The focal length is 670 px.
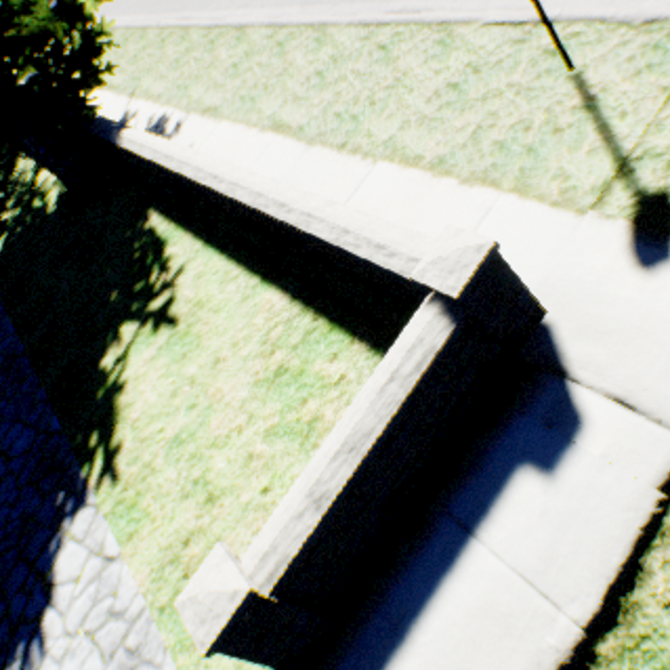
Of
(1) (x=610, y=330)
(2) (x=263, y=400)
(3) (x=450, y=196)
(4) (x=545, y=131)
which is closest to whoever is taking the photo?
(1) (x=610, y=330)

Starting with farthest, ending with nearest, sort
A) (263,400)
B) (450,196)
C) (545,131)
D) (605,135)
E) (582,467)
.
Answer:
(263,400) → (450,196) → (545,131) → (605,135) → (582,467)

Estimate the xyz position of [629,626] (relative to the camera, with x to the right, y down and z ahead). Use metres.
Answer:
(1.48, 1.44, 3.51)

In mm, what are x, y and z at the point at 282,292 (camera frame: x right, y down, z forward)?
(-533, -472, 6943)

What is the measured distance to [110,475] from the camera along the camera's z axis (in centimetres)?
724

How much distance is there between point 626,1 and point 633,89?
1.36m

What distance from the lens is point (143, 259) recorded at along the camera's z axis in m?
9.39

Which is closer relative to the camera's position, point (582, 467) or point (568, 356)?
point (582, 467)

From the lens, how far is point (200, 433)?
6.64m

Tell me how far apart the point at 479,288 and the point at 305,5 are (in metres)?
8.26

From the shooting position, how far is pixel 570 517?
3.94m

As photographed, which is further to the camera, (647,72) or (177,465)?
(177,465)

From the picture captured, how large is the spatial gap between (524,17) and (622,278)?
3.53 m

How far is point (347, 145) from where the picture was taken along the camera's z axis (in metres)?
7.38

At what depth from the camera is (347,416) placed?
14.4 feet

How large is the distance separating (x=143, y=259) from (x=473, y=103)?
17.0 ft

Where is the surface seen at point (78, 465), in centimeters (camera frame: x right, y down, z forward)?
(-284, 139, 772)

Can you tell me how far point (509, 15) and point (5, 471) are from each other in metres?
8.04

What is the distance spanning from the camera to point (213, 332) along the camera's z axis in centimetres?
738

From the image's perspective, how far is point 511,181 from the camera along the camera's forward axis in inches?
217

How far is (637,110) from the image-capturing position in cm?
503

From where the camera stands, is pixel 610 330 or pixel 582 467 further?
pixel 610 330

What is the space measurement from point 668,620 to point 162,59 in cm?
1331
